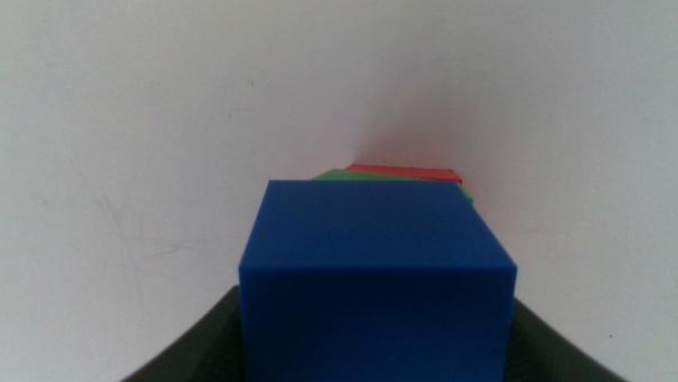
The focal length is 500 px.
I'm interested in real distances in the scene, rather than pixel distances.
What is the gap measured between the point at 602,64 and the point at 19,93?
0.276 m

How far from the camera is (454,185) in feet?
0.487

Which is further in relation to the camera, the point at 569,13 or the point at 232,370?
the point at 569,13

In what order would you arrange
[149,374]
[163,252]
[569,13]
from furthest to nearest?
[163,252] > [569,13] > [149,374]

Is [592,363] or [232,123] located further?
[232,123]

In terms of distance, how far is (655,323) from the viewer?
0.236 meters

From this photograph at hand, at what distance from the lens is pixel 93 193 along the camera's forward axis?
0.818 feet

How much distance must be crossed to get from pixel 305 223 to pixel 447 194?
0.043 meters

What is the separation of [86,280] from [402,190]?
0.189 m

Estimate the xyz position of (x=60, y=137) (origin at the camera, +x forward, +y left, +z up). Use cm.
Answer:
(24.8, 13.7, 2.6)

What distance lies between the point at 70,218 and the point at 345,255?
202mm

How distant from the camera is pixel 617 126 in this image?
0.231 meters

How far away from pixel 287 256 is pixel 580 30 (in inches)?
7.65

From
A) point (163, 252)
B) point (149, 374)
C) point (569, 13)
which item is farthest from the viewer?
point (163, 252)

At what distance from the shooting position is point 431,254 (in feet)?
0.336

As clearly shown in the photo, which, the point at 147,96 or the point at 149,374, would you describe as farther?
the point at 147,96

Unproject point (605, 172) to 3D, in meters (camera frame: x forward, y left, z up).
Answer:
(0.233, -0.122, 0.008)

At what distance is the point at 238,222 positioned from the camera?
9.68 inches

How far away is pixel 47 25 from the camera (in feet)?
0.798

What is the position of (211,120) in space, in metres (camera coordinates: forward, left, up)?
(0.243, 0.061, 0.034)

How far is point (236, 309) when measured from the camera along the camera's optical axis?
10.2cm

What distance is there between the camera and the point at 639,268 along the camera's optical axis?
0.235 metres

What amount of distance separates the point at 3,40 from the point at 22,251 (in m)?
0.105
